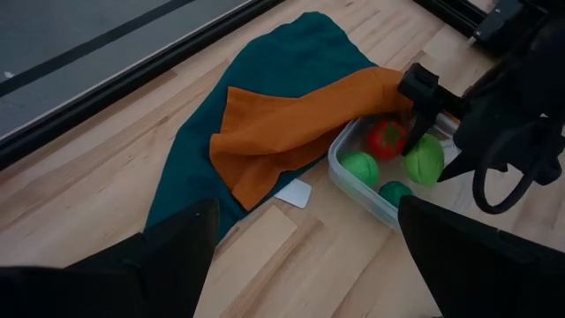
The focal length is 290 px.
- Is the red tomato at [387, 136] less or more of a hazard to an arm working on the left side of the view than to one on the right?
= less
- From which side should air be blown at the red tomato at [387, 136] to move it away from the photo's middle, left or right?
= left
